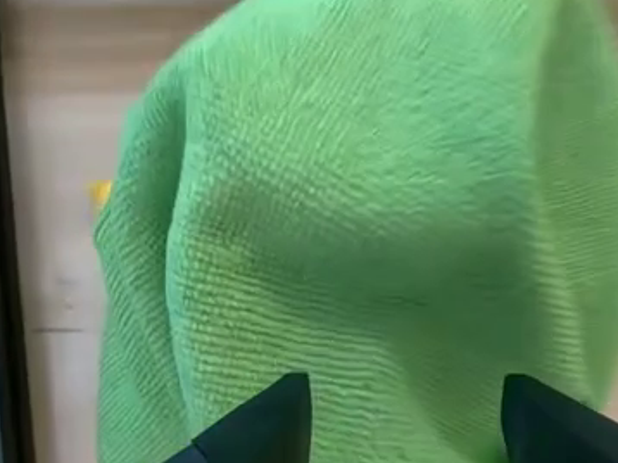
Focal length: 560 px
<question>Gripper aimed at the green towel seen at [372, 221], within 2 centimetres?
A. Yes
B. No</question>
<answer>B.</answer>
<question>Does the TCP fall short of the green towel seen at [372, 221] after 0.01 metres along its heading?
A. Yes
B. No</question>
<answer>A.</answer>
